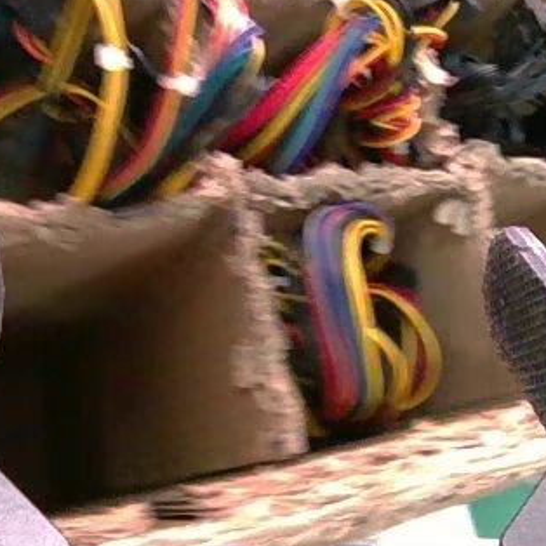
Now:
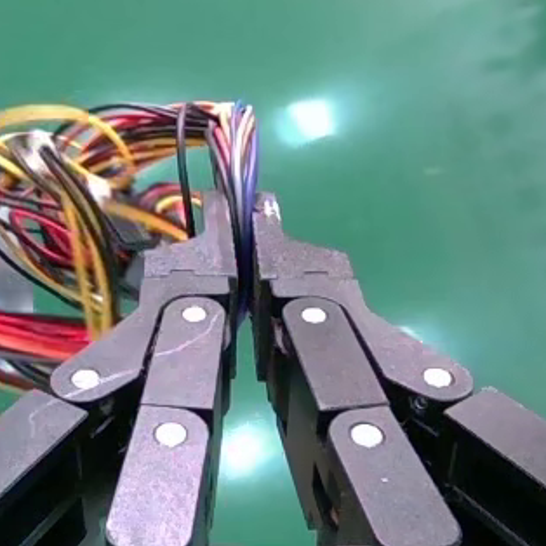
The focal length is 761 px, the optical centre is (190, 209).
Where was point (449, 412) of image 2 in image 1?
on the gripper
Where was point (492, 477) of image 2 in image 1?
on the gripper
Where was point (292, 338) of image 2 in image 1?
on the gripper
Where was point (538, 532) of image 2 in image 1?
on the gripper
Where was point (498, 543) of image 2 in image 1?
on the gripper
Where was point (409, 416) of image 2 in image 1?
on the gripper
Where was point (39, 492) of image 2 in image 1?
on the gripper
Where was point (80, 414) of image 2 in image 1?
on the gripper
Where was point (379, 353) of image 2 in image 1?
on the gripper
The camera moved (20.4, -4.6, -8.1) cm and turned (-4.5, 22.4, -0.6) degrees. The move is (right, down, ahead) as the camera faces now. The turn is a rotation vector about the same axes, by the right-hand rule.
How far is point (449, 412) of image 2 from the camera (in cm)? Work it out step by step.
Same point in image 1: it moves with the camera, so can't triangulate
Depth ≈ 9.2 cm
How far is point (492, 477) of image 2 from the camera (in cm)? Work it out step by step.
Same point in image 1: it moves with the camera, so can't triangulate
Depth ≈ 8.9 cm
